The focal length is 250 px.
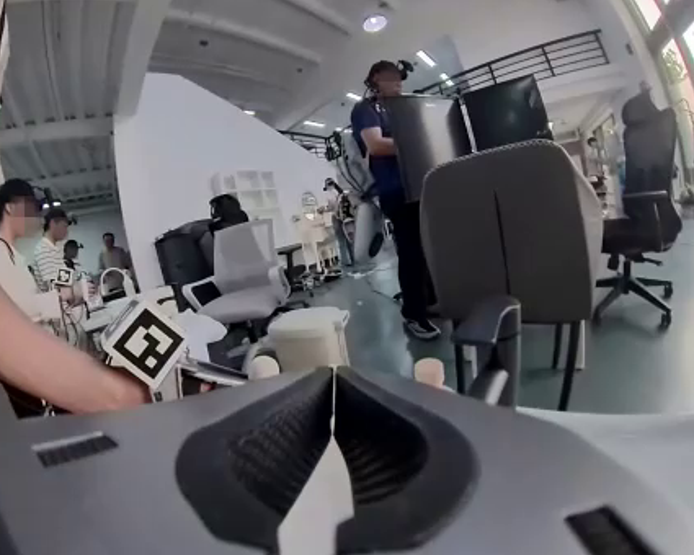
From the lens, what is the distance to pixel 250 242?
5.051ft

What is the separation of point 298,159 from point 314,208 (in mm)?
1022

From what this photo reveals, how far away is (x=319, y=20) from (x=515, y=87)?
6413mm

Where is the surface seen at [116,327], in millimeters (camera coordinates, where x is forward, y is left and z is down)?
(177, 212, 53)

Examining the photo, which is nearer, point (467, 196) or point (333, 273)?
point (467, 196)

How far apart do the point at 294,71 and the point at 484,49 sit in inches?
202.51

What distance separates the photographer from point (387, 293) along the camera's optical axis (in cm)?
236.0

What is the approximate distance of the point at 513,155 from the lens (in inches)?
15.42

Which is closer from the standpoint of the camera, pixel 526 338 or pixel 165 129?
pixel 526 338

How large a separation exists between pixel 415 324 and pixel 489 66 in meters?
5.40

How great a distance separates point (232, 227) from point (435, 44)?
21.823 ft

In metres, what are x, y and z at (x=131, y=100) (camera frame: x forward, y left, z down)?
(1.408, 1.940, -1.542)

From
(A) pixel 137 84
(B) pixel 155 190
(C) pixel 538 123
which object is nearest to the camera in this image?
(C) pixel 538 123

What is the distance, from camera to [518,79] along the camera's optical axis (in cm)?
74.7

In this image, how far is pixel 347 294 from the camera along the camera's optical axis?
262.0 centimetres

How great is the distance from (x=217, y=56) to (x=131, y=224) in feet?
17.71

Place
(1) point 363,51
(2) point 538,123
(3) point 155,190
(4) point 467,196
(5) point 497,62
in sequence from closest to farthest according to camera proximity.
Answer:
(4) point 467,196, (2) point 538,123, (3) point 155,190, (5) point 497,62, (1) point 363,51

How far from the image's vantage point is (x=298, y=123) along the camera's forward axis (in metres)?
6.84

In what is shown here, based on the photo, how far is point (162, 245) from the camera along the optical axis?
1900 millimetres

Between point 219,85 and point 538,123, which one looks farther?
point 219,85

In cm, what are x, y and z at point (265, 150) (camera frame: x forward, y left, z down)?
(373.7, 139.5, -215.2)

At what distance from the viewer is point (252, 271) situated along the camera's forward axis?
1547mm

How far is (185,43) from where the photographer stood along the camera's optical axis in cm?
324.3
